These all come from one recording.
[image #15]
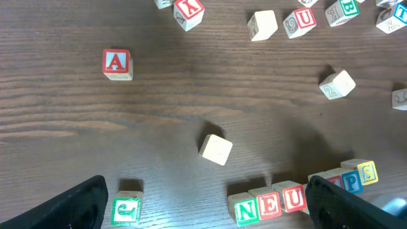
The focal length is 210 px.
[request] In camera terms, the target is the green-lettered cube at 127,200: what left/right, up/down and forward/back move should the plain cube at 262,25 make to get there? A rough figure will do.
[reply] 7 inches to the left, 9 inches down, 2 inches back
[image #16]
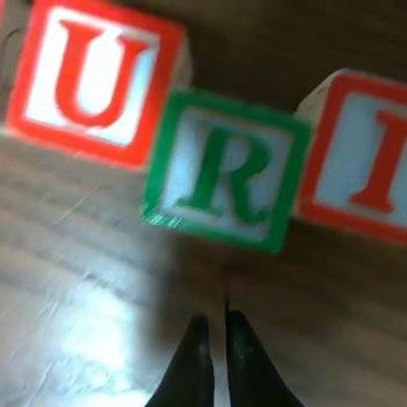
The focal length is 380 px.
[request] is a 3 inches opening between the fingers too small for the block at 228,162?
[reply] No
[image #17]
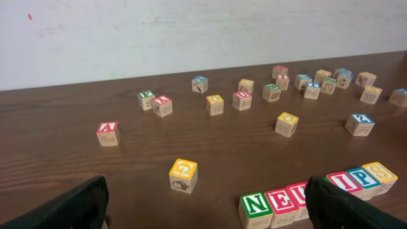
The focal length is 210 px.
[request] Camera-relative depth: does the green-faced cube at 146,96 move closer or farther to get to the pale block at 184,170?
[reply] Closer
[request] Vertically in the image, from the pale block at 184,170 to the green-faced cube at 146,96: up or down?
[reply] Up
